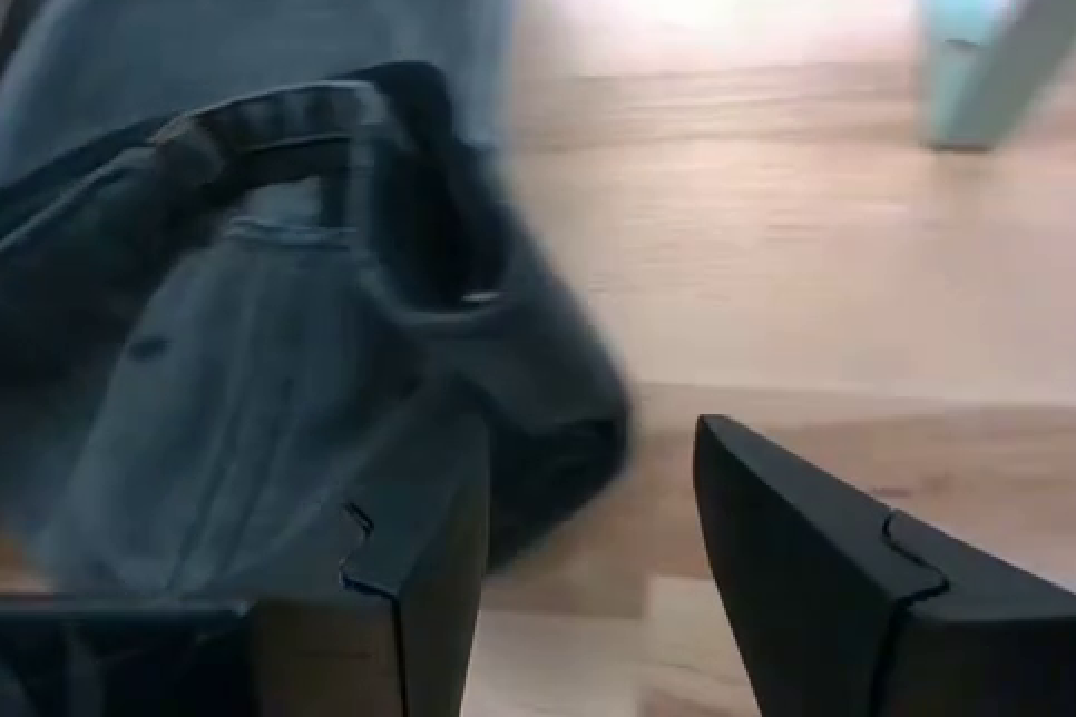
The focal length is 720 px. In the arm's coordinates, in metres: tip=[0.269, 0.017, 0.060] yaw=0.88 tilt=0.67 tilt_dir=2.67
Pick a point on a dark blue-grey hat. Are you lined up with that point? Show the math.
Dark blue-grey hat: at (208, 364)
Spot straight below the gripper: (609, 479)
Gap right in the image ≈ -0.105 m
Gap up in the image ≈ 0.033 m
Image right, in the arm's axes = (cos(yaw), sin(yaw)) = (cos(0.88), sin(0.88)) = (0.637, 0.771)
Image up, in the arm's axes = (-sin(yaw), cos(yaw)) = (-0.771, 0.637)
Move = gap right × image right + gap up × image up = -0.105 × (0.637, 0.771) + 0.033 × (-0.771, 0.637) = (-0.092, -0.060) m
New position = tip + move = (0.269, 0.017) + (-0.092, -0.060) = (0.177, -0.043) m
Distance to move = √((-0.092)² + (-0.060)²) = 0.110 m
Lined up (within 0.02 m)? 0.110 ≥ 0.02, so no
